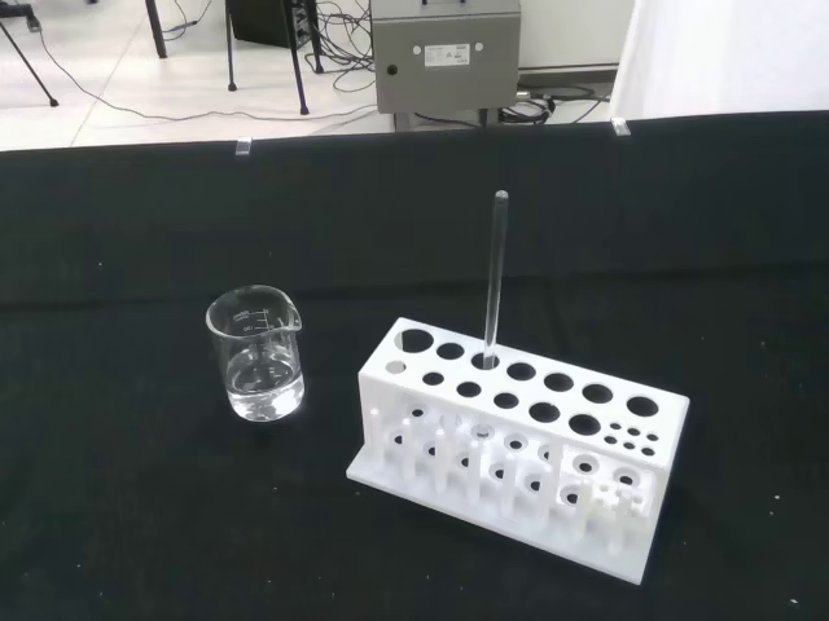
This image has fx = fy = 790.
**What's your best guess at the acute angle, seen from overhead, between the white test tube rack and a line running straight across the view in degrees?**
Approximately 26 degrees.

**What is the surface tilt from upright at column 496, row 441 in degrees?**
Approximately 15 degrees.

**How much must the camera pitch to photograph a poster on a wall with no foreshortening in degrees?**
Approximately 40 degrees.

